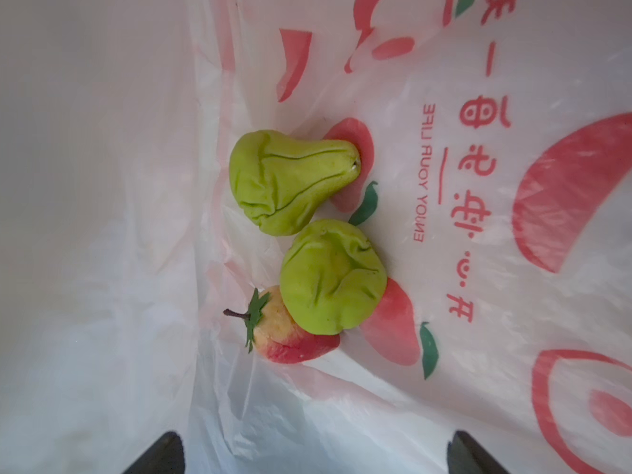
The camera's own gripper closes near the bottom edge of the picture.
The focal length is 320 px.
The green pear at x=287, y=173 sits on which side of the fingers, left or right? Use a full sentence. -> To line up with the green pear at x=287, y=173, the gripper must shift left.
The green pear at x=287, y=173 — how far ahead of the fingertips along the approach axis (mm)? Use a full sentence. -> The approach-axis offset between the TCP and the green pear at x=287, y=173 is 124 mm.
